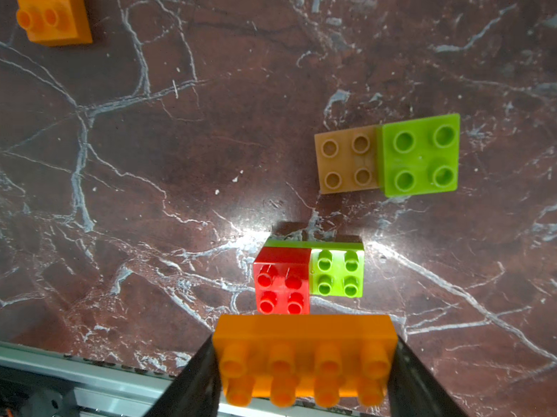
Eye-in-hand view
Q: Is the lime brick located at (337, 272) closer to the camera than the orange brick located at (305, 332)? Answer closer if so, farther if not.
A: farther
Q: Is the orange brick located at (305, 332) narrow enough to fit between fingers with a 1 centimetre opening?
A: no
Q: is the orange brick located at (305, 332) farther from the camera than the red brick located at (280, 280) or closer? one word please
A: closer
